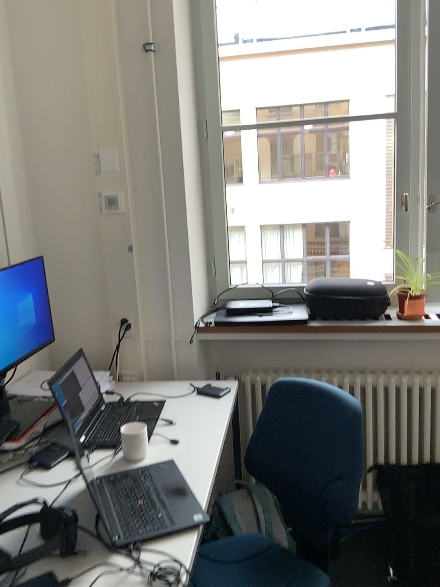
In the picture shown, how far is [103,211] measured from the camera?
234 centimetres

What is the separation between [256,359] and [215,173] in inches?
32.7

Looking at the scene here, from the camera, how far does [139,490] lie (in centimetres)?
151

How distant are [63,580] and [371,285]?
164 centimetres

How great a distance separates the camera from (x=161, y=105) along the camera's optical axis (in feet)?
7.37

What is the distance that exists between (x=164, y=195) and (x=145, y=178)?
0.10m

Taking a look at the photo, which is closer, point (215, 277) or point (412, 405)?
point (412, 405)

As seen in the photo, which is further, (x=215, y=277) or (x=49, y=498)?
(x=215, y=277)

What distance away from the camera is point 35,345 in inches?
80.9

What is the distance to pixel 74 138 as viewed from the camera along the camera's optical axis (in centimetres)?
231

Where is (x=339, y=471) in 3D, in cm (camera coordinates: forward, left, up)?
(168, -34, -51)

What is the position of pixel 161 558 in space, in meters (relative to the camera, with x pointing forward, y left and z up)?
(1.28, 0.13, -0.58)

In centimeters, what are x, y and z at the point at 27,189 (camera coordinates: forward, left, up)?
(236, 79, 42)

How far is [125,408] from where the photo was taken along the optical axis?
203cm

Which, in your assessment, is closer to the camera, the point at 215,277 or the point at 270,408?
the point at 270,408

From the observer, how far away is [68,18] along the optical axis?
2.21 m

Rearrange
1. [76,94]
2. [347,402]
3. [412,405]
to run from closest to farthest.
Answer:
[347,402]
[76,94]
[412,405]

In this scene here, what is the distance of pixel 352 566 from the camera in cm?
237

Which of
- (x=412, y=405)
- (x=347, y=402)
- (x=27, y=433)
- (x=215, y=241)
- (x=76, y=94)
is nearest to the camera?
(x=347, y=402)

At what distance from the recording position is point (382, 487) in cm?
246

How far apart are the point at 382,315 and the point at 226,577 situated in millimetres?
1206

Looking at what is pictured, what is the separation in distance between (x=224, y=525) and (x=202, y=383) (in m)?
0.54

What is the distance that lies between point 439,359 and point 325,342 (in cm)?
47
